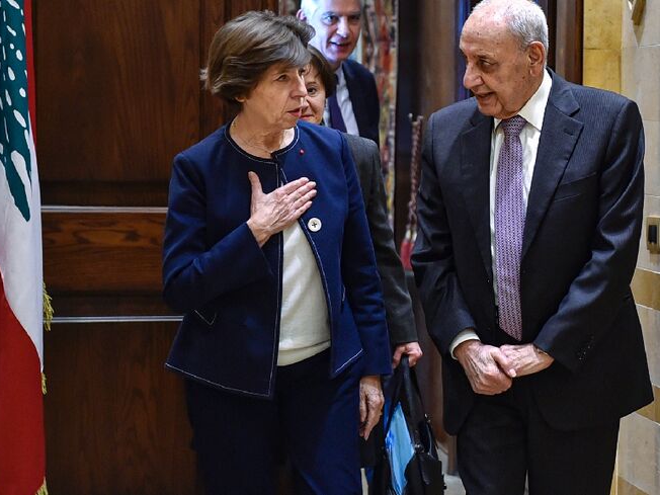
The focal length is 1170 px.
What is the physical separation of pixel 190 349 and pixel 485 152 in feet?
2.68

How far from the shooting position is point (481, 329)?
2714 millimetres

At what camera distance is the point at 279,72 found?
8.65ft

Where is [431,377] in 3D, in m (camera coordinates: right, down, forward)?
(0.46, 0.58, 5.26)

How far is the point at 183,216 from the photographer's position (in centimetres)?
265

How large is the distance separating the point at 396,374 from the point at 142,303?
3.90 feet

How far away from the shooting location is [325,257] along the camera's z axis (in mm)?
2677

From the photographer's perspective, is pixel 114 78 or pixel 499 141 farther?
pixel 114 78

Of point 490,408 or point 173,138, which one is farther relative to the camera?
point 173,138

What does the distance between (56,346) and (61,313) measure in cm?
11

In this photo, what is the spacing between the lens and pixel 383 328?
2.79m

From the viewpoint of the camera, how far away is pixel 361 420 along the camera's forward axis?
2.80 metres

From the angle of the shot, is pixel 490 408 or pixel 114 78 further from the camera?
pixel 114 78

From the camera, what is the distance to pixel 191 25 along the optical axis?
12.6 ft

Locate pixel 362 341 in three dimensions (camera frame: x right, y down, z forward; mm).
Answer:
(78, 223, 2766)

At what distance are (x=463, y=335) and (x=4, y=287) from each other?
1341 millimetres

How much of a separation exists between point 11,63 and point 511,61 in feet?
4.79

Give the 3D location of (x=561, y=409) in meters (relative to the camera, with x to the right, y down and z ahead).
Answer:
(0.52, 0.37, 2.63)

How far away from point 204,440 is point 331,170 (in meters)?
0.69

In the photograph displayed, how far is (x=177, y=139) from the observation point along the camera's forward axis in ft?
12.6

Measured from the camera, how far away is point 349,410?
2722 millimetres
